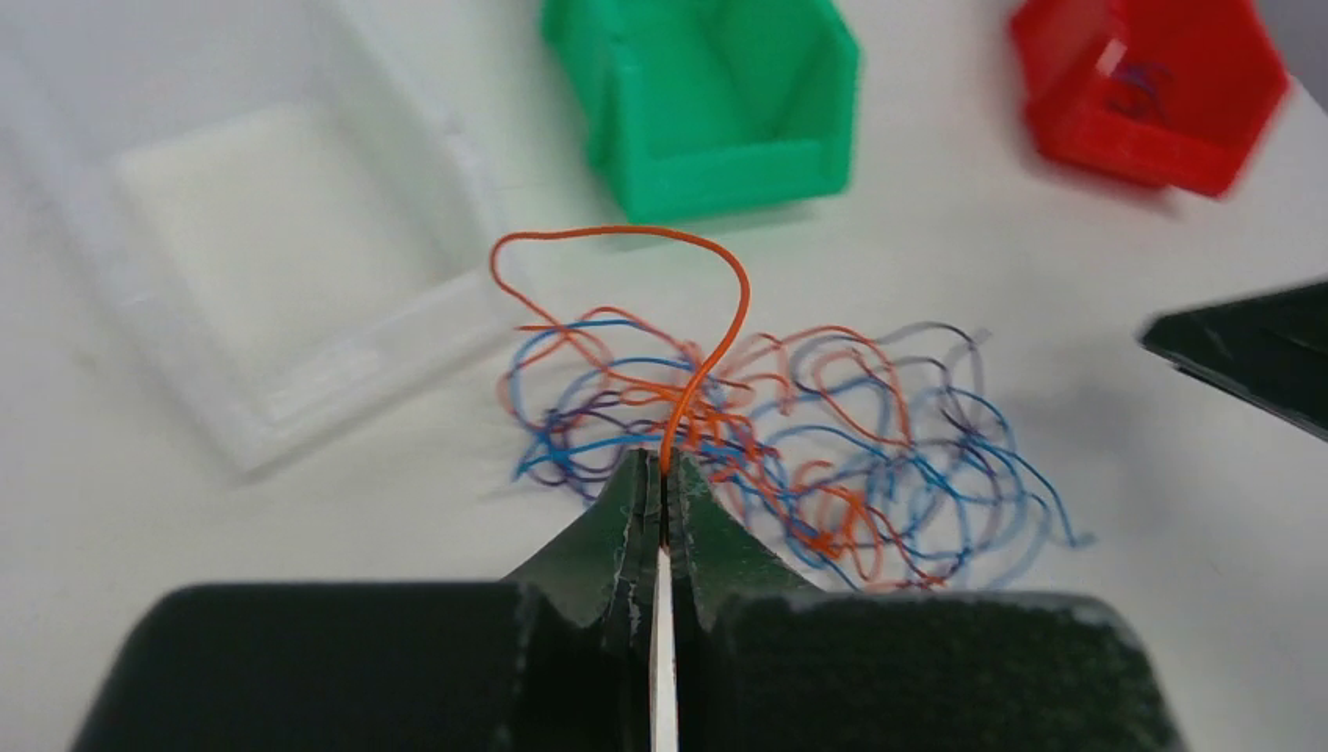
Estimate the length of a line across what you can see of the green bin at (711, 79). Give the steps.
Physical span ≈ 13.2 cm
Opposite edges: (584, 111), (854, 111)
Span in pixels = 854 - 584 = 270 px
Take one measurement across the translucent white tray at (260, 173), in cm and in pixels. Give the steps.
Physical span ≈ 12.7 cm
Opposite edges: (91, 268), (411, 74)
Span in pixels = √((411 - 91)² + (268 - 74)²) = 374 px
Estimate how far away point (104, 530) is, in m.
0.244
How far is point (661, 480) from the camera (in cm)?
12.5
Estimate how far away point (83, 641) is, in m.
0.230
